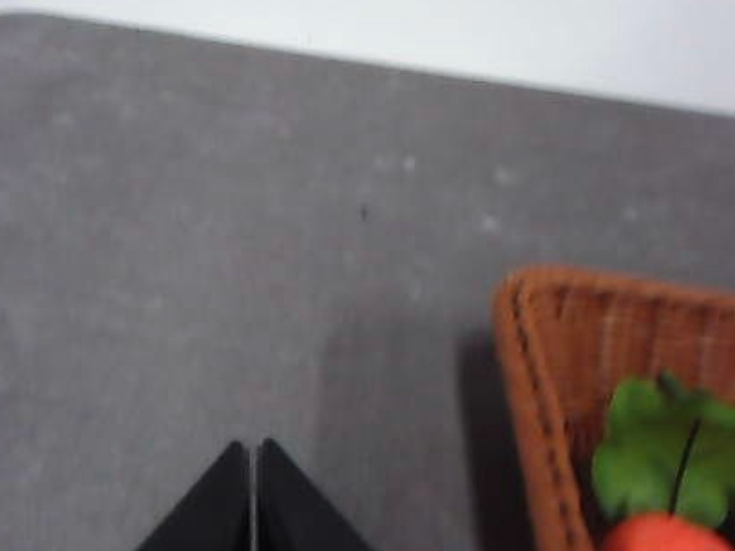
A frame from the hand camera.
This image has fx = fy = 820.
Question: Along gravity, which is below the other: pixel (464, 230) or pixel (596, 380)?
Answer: Pixel (464, 230)

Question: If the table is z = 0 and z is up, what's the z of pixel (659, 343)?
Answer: 4.5 cm

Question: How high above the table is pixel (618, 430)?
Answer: 6.2 cm

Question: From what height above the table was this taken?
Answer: 24.4 cm

